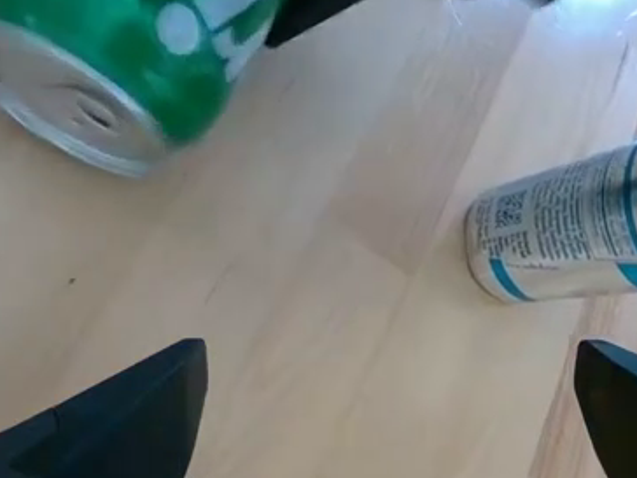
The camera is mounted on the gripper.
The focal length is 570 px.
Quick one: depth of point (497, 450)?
0.238 meters

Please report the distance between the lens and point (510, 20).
0.286 meters

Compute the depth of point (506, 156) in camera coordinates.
0.269 meters

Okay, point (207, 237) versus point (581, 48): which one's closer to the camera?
point (207, 237)

